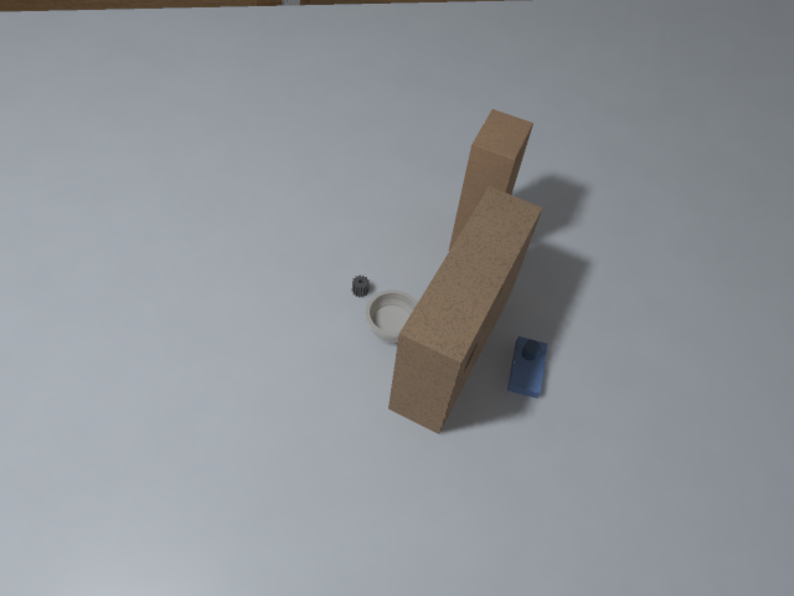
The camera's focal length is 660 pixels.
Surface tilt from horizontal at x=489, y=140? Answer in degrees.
0
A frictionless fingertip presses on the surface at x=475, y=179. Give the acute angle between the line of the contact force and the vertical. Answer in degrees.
90
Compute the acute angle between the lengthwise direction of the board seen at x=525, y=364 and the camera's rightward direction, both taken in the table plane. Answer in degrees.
76
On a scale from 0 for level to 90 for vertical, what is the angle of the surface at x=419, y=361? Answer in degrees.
90
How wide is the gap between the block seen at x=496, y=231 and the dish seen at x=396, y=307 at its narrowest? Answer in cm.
1.4
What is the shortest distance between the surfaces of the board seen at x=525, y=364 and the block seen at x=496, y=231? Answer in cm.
3.0
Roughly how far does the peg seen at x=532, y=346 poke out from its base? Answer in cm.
1.7
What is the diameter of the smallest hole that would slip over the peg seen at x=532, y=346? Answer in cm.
1.7
